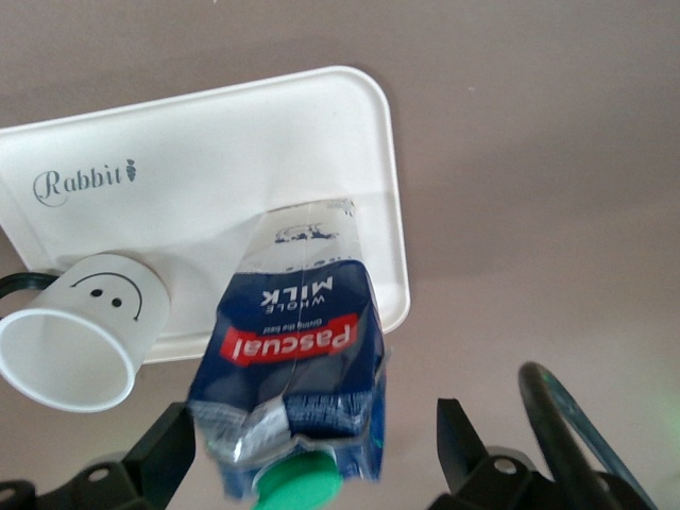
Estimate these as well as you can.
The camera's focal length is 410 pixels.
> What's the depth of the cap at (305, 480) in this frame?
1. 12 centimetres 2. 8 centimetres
1
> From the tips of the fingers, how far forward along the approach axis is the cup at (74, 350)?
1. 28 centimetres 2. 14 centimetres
2
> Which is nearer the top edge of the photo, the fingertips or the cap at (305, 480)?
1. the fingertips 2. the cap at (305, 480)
1
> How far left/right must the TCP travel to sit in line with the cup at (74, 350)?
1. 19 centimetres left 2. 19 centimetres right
1
